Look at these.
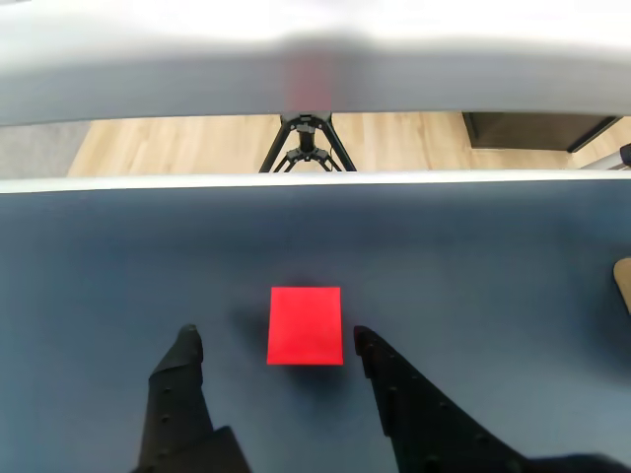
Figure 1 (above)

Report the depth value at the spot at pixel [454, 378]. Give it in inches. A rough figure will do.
5 in
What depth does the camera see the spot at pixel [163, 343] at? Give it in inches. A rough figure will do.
5 in
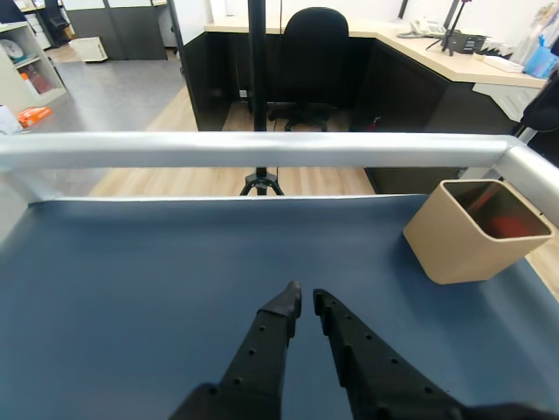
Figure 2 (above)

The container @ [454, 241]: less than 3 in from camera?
no
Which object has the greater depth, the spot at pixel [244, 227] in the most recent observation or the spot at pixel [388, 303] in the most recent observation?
the spot at pixel [244, 227] in the most recent observation
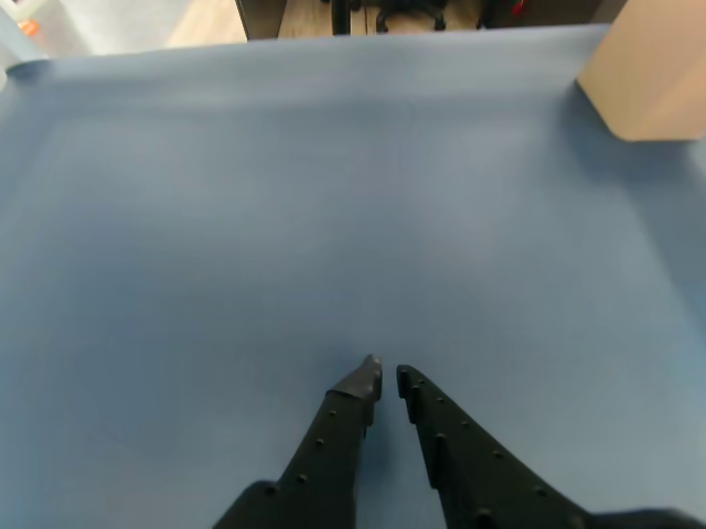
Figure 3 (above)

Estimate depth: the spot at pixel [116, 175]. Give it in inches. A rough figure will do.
8 in
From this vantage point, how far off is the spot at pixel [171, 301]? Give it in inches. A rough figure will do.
6 in
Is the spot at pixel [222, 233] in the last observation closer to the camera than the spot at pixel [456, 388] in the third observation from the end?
no
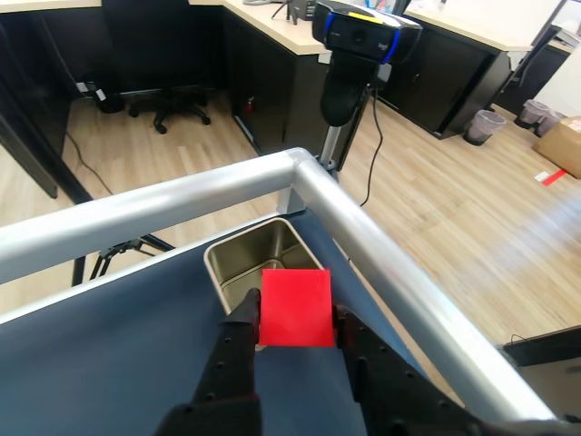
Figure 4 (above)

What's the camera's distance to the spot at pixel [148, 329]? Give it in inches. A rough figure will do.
8 in
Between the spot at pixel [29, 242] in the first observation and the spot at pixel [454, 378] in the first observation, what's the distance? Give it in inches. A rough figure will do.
10 in
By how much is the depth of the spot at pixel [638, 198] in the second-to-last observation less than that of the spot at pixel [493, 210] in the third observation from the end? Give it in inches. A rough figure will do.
2 in
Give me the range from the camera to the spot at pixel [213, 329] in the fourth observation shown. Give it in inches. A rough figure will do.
9 in
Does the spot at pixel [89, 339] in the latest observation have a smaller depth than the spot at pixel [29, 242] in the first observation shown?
no
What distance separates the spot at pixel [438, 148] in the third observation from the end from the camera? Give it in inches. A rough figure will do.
10 in
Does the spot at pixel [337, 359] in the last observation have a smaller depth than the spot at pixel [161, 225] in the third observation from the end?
yes
